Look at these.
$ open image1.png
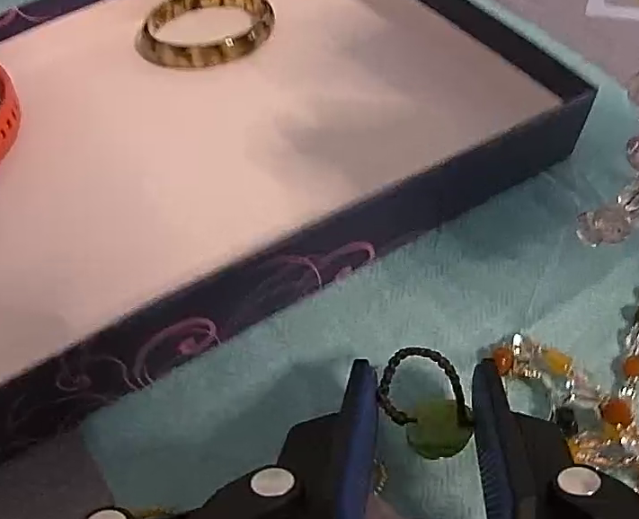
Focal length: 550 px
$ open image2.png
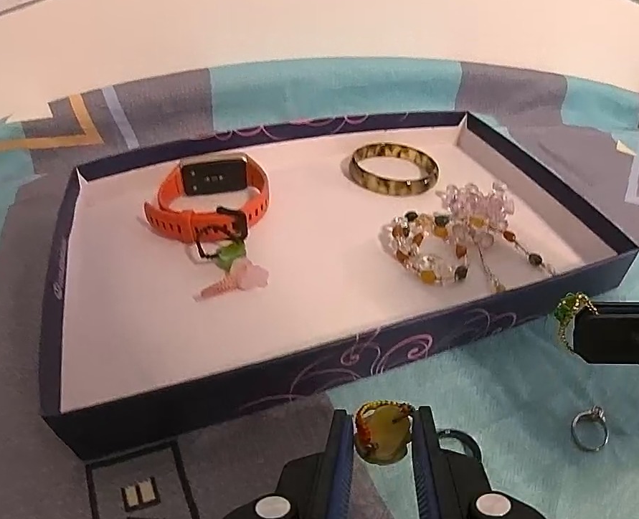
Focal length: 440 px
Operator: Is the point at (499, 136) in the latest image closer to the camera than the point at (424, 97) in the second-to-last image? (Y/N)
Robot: N
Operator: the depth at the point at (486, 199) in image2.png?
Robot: 262 mm
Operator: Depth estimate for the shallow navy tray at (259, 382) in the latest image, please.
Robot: 149 mm
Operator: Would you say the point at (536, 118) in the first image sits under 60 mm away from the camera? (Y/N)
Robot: N
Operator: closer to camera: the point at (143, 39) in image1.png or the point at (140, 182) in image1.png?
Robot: the point at (140, 182) in image1.png
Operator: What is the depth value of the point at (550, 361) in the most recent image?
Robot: 183 mm
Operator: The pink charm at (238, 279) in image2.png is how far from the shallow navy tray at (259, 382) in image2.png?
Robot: 71 mm
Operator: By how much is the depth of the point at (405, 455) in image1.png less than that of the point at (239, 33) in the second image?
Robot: 223 mm
